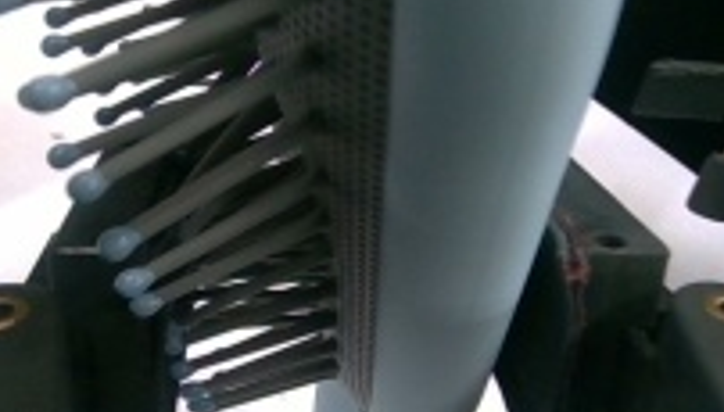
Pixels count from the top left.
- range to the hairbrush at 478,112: 63mm
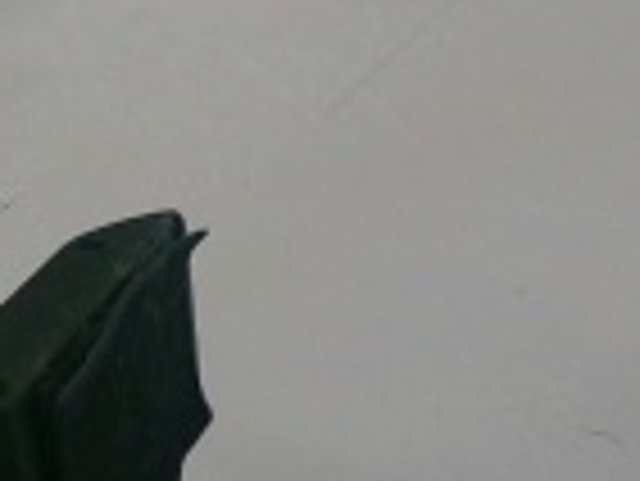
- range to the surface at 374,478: 165mm
